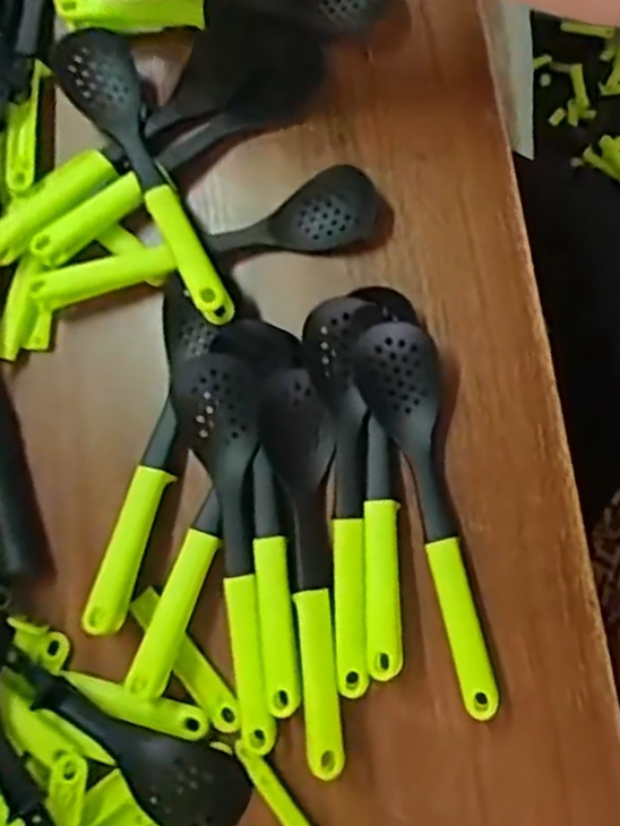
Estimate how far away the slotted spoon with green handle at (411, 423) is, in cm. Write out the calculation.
Opposite edges: (373, 324), (498, 708)
True span across the line of sight ≈ 18.3 cm
Apparent span = √((498 − 373)² + (708 − 324)²) = 404 px
Focal length ≈ 730 px
Depth = focal length × true span / apparent span = 730 × 18.3 / 404 = 33.1 cm
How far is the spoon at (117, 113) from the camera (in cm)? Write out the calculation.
Opposite edges: (76, 31), (223, 324)
True span across the line of sight ≈ 16.3 cm
Apparent span = √((223 − 76)² + (324 − 31)²) = 328 px
Depth = focal length × true span / apparent span = 730 × 16.3 / 328 = 36.3 cm
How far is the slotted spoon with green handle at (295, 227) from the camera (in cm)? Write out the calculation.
Opposite edges: (42, 307), (379, 194)
True span across the line of sight ≈ 17.8 cm
Apparent span = √((379 − 42)² + (307 − 194)²) = 355 px
Depth = focal length × true span / apparent span = 730 × 17.8 / 355 = 36.6 cm
